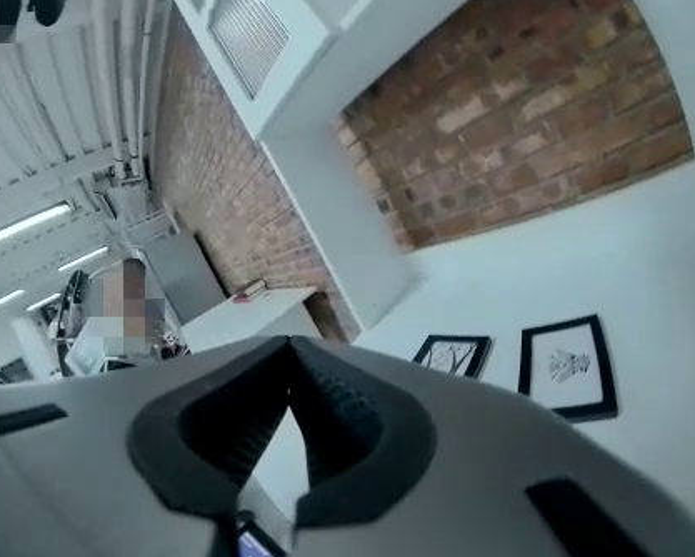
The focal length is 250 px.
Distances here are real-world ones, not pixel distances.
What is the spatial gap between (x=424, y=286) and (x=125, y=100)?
2307 millimetres

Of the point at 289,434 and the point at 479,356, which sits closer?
the point at 479,356

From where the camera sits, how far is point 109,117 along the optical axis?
1.159m

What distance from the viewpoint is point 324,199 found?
57.1 centimetres

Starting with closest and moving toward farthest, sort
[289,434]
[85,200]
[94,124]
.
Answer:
[289,434] < [94,124] < [85,200]

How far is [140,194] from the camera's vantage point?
2.864m

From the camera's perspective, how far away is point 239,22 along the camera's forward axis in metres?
0.299

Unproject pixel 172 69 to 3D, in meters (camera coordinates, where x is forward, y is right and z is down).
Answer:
(1.026, -1.119, -1.344)

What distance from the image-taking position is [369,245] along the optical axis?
0.654 m

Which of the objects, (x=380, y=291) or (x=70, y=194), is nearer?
(x=380, y=291)

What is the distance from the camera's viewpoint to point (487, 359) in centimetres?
37.3

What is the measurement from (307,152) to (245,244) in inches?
47.04

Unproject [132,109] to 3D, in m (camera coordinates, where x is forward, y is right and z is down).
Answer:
(1.251, -1.700, -1.295)

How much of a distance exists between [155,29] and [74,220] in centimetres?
414.4

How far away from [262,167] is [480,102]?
0.915 meters

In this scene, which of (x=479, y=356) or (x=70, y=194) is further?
(x=70, y=194)

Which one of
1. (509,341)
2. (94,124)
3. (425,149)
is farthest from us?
(94,124)

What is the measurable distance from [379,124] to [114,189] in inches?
158.51

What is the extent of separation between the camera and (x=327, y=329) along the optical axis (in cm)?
143.0

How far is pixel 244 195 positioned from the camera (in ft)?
4.174

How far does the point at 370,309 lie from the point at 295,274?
79.4 cm

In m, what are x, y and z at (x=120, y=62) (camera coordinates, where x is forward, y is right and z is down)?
(0.811, -1.421, -1.329)

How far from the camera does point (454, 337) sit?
0.443m
